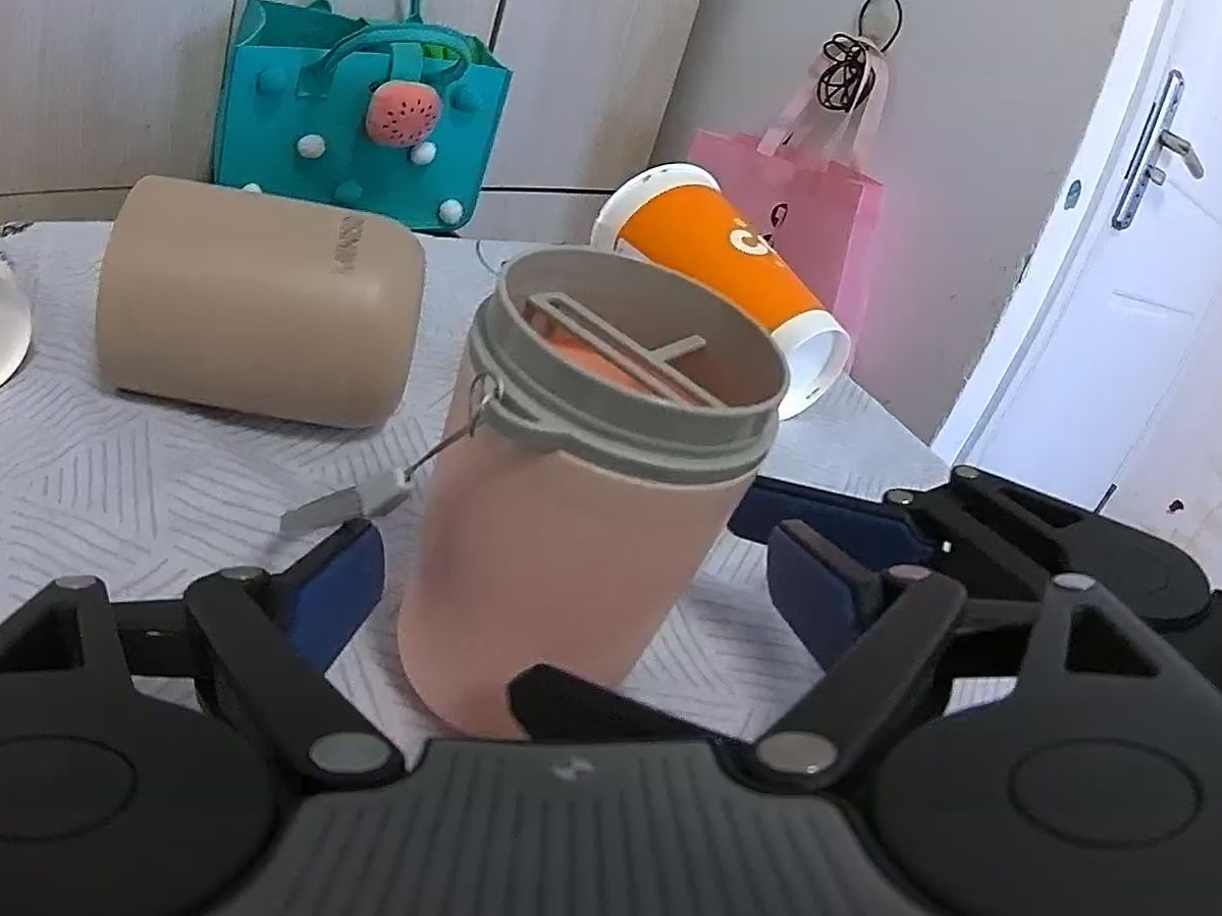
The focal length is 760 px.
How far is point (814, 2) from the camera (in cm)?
95.5
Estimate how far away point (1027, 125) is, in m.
0.71
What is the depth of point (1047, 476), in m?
1.06
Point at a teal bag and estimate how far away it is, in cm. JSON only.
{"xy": [361, 124], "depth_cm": 71.6}
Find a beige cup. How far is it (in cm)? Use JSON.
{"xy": [259, 303], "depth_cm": 22.0}
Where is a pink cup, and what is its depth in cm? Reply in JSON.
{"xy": [590, 481], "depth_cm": 12.4}
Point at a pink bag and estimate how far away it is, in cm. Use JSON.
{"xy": [794, 216], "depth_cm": 92.0}
